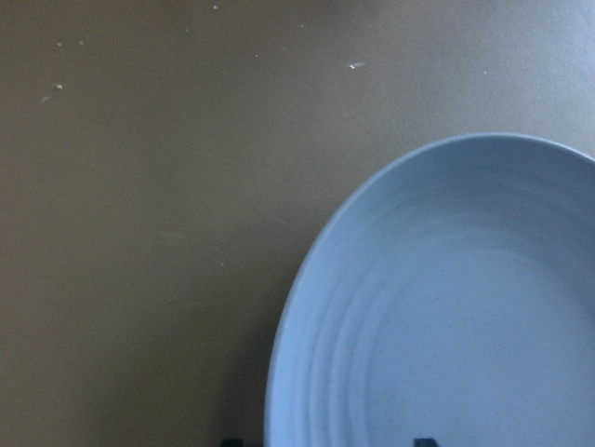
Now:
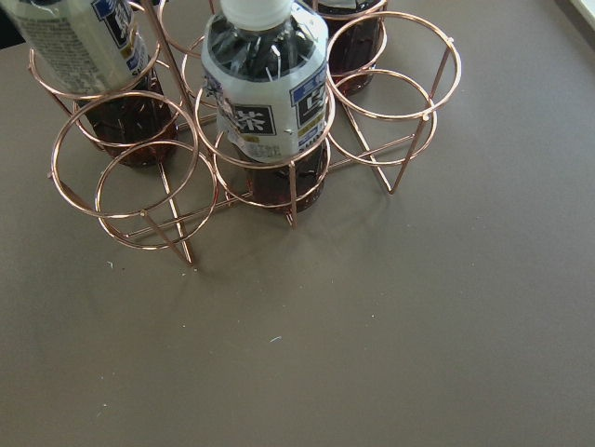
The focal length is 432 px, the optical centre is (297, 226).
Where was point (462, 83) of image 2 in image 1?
out of view
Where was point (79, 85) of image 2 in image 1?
out of view
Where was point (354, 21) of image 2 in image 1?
out of view
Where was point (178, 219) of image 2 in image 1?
out of view
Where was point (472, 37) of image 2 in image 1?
out of view
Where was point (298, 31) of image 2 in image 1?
out of view
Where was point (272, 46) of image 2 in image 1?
out of view
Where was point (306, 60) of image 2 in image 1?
out of view
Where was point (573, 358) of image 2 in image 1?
out of view
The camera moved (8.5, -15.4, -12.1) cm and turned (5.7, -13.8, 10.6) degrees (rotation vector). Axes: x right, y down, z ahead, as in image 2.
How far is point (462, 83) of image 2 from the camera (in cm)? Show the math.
Same point in image 1: out of view, so can't triangulate
Estimated depth ≈ 41.1 cm
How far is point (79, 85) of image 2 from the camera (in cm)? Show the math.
Same point in image 1: out of view, so can't triangulate
Estimated depth ≈ 26.8 cm
